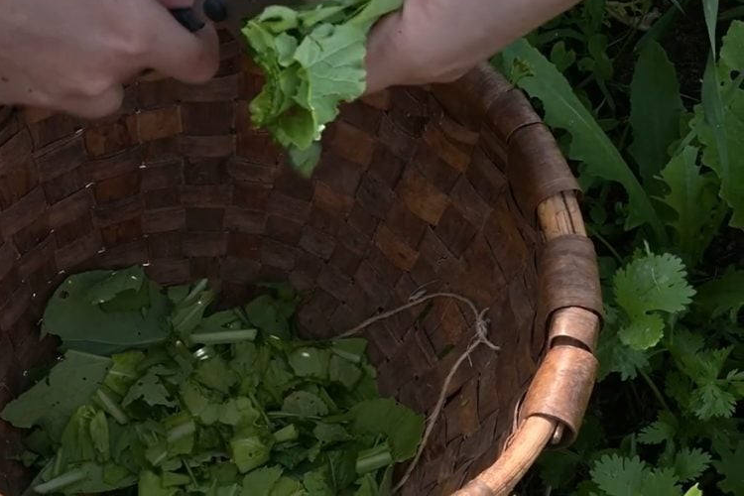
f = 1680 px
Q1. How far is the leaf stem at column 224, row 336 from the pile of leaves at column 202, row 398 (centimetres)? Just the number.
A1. 4.3

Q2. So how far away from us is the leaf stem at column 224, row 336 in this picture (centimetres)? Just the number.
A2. 91.7

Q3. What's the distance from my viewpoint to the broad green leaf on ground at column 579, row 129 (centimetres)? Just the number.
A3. 88.6

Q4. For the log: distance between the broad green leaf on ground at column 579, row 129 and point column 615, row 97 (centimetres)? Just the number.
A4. 11.5

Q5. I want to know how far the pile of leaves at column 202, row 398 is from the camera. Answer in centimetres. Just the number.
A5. 88.8

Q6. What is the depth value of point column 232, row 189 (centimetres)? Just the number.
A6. 94.4

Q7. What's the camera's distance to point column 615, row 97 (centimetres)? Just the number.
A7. 99.1

